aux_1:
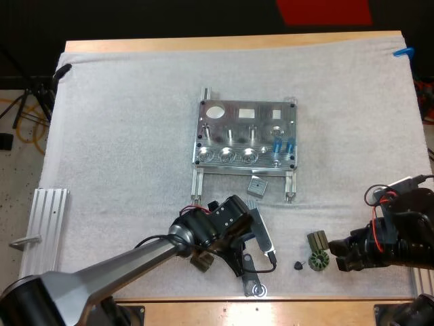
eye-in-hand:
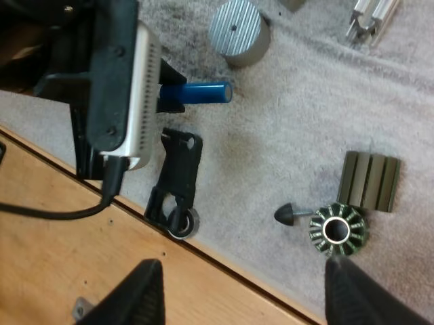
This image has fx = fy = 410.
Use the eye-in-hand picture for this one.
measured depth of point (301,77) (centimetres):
36.0
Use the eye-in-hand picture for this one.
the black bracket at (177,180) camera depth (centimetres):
38.4
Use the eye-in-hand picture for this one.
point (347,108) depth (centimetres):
34.3
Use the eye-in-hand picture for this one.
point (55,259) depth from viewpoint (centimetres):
44.7
